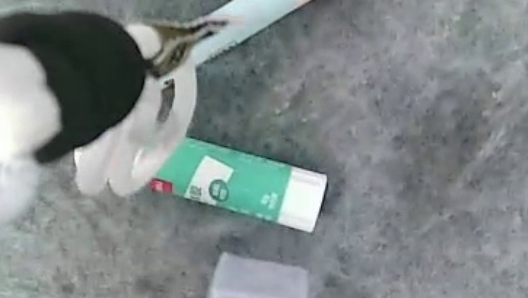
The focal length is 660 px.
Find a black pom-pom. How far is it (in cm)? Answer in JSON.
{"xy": [79, 66], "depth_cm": 11.8}
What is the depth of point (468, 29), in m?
0.212
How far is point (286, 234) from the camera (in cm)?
23.2
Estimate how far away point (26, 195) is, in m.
0.236
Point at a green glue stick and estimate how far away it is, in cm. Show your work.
Location: (235, 183)
Endpoints: (168, 163), (322, 205)
Span in pixels = √((322 - 168)² + (205 - 163)²) = 160 px
Actual span ≈ 5.2 cm
Depth = focal length · actual span / span in pixels = 660 · 5.2 / 160 = 21.4 cm
